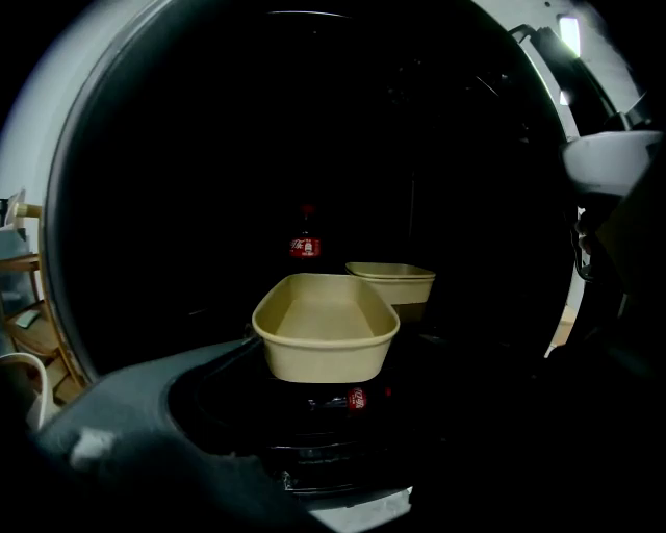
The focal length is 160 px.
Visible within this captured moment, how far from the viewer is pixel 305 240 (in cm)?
25.5

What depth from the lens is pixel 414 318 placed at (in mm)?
259

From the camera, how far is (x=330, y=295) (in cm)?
23.7

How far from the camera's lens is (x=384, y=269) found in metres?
0.357

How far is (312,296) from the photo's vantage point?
0.233 metres

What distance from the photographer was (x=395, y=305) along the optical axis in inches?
9.98

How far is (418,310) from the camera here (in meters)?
0.260

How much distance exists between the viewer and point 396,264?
1.193ft

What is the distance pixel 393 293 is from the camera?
0.822 ft

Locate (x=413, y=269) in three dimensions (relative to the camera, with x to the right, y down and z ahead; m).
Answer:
(0.177, 0.008, 0.328)

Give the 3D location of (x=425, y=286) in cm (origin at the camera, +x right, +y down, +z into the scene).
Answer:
(16.1, 3.8, 25.5)
